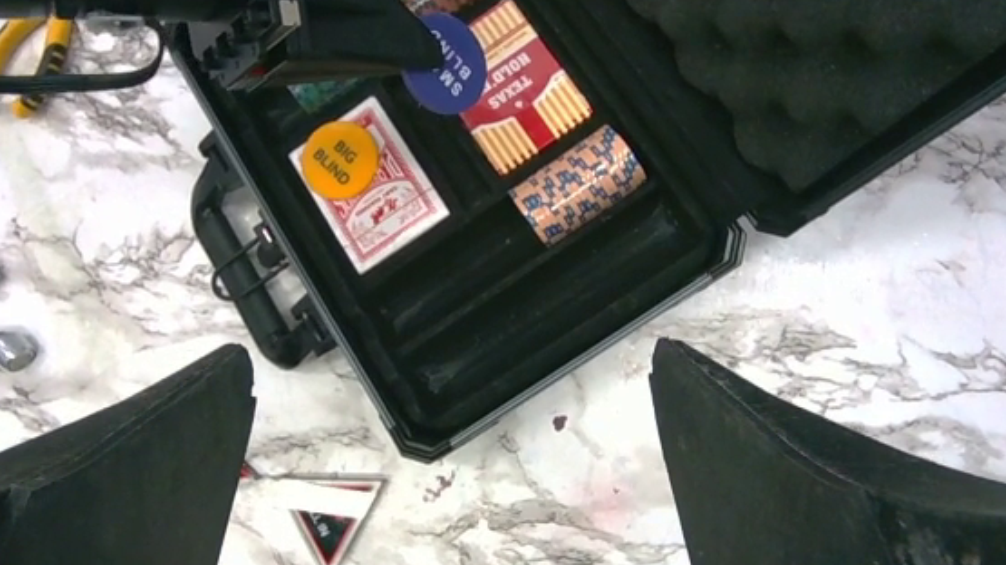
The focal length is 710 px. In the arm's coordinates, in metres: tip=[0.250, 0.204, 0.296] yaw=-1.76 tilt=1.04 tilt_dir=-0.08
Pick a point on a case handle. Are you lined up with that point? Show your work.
Case handle: pixel (240, 272)
Going straight down, the gripper lands at: (555, 372)
Gap right in the picture ≈ -0.198 m
Gap up in the picture ≈ 0.067 m
Picture right, in the arm's axes = (cos(yaw), sin(yaw)) = (cos(-1.76), sin(-1.76)) = (-0.188, -0.982)
Picture up, in the arm's axes = (-sin(yaw), cos(yaw)) = (0.982, -0.188)
Move = gap right × picture right + gap up × picture up = -0.198 × (-0.188, -0.982) + 0.067 × (0.982, -0.188) = (0.103, 0.182) m
Target = tip + move = (0.250, 0.204) + (0.103, 0.182) = (0.353, 0.386) m
Distance to move = √(0.103² + 0.182²) = 0.209 m
Lined up (within 0.02 m)? 0.209 ≥ 0.02, so no
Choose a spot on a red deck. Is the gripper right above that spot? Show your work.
Red deck: pixel (379, 196)
Going straight down, the gripper lands at: (555, 372)
Gap right in the picture ≈ -0.103 m
Gap up in the picture ≈ 0.108 m
Picture right, in the arm's axes = (cos(yaw), sin(yaw)) = (cos(-1.76), sin(-1.76)) = (-0.188, -0.982)
Picture up, in the arm's axes = (-sin(yaw), cos(yaw)) = (0.982, -0.188)
Move = gap right × picture right + gap up × picture up = -0.103 × (-0.188, -0.982) + 0.108 × (0.982, -0.188) = (0.125, 0.081) m
Target = tip + move = (0.250, 0.204) + (0.125, 0.081) = (0.375, 0.285) m
Distance to move = √(0.125² + 0.081²) = 0.149 m
Lined up (within 0.02 m)? 0.149 ≥ 0.02, so no
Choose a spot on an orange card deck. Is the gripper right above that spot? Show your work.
Orange card deck: pixel (522, 95)
Going straight down, the gripper lands at: (555, 372)
Gap right in the picture ≈ -0.015 m
Gap up in the picture ≈ 0.162 m
Picture right, in the arm's axes = (cos(yaw), sin(yaw)) = (cos(-1.76), sin(-1.76)) = (-0.188, -0.982)
Picture up, in the arm's axes = (-sin(yaw), cos(yaw)) = (0.982, -0.188)
Move = gap right × picture right + gap up × picture up = -0.015 × (-0.188, -0.982) + 0.162 × (0.982, -0.188) = (0.162, -0.016) m
Target = tip + move = (0.250, 0.204) + (0.162, -0.016) = (0.412, 0.188) m
Distance to move = √(0.162² + (-0.016)²) = 0.163 m
Lined up (within 0.02 m)? 0.163 ≥ 0.02, so no
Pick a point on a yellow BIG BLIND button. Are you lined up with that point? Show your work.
Yellow BIG BLIND button: pixel (330, 158)
Going straight down, the gripper lands at: (555, 372)
Gap right in the picture ≈ -0.133 m
Gap up in the picture ≈ 0.131 m
Picture right, in the arm's axes = (cos(yaw), sin(yaw)) = (cos(-1.76), sin(-1.76)) = (-0.188, -0.982)
Picture up, in the arm's axes = (-sin(yaw), cos(yaw)) = (0.982, -0.188)
Move = gap right × picture right + gap up × picture up = -0.133 × (-0.188, -0.982) + 0.131 × (0.982, -0.188) = (0.154, 0.106) m
Target = tip + move = (0.250, 0.204) + (0.154, 0.106) = (0.404, 0.310) m
Distance to move = √(0.154² + 0.106²) = 0.187 m
Lined up (within 0.02 m)? 0.187 ≥ 0.02, so no
